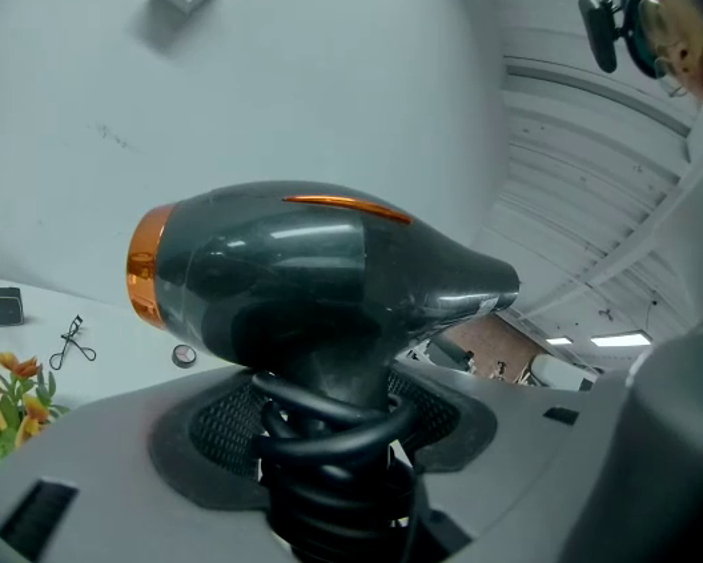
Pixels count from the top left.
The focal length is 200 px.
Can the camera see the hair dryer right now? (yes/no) Yes.
